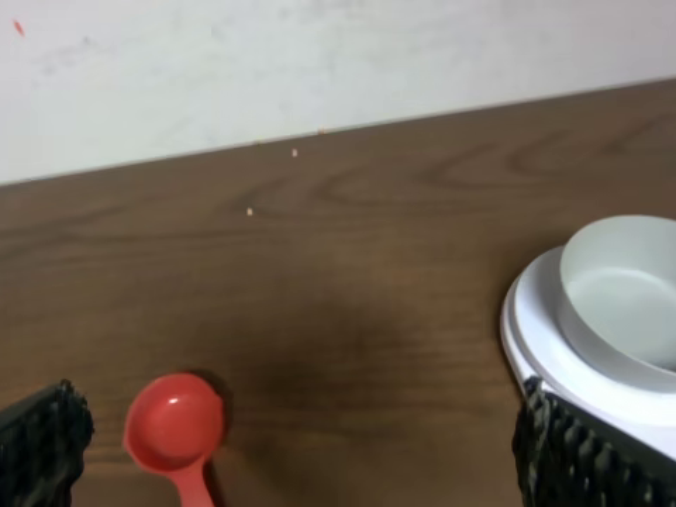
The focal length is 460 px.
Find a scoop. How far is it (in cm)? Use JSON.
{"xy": [175, 417], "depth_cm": 31.9}
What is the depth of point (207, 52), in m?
0.448
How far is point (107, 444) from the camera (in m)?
0.324
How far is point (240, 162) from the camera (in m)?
0.513
